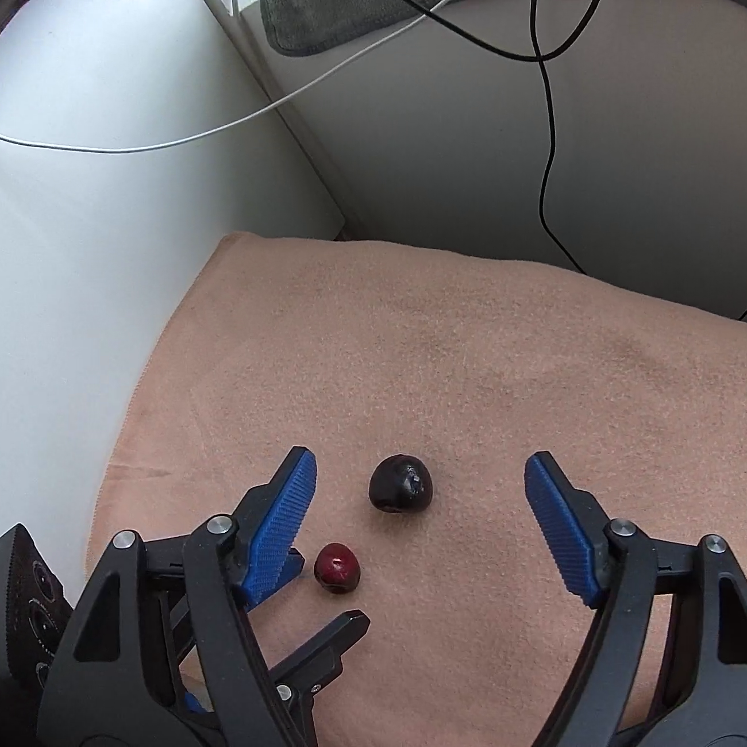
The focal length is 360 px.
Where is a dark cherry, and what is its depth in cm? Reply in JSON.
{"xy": [400, 482], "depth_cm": 13.5}
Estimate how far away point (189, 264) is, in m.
0.266
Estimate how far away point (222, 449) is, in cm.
19.3
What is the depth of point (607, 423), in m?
0.139
